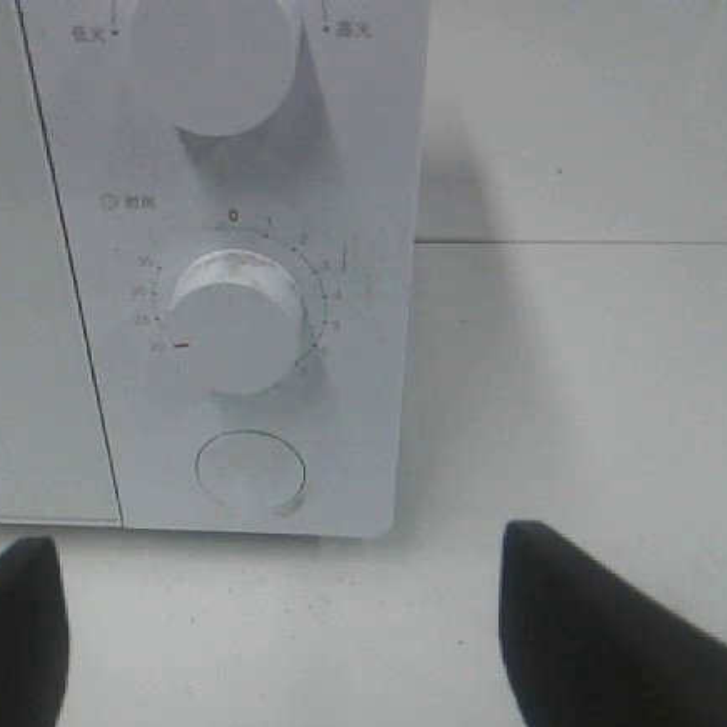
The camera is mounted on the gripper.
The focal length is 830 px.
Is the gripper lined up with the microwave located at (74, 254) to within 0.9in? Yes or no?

no

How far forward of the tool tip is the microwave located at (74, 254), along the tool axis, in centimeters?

~12.2cm

